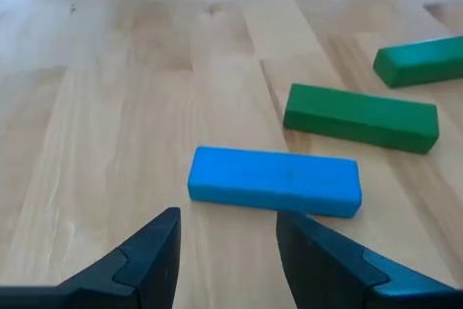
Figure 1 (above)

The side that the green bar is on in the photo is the right.
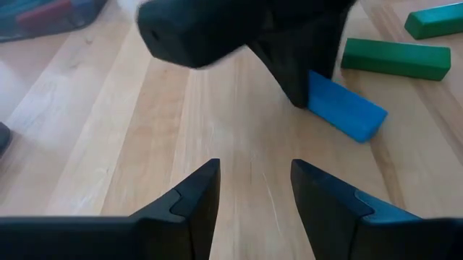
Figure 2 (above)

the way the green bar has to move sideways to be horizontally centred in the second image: left.
